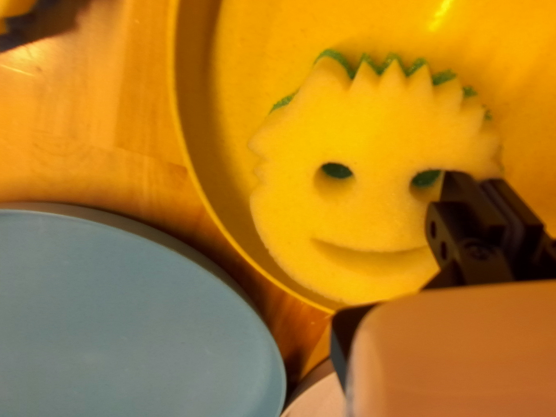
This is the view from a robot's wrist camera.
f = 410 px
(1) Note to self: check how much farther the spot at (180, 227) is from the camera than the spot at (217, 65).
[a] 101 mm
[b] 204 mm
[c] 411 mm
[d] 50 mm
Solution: [d]
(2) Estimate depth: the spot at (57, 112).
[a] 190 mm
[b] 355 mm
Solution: [a]
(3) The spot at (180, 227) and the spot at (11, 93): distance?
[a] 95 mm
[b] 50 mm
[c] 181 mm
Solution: [a]
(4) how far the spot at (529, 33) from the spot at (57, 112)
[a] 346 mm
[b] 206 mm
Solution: [b]
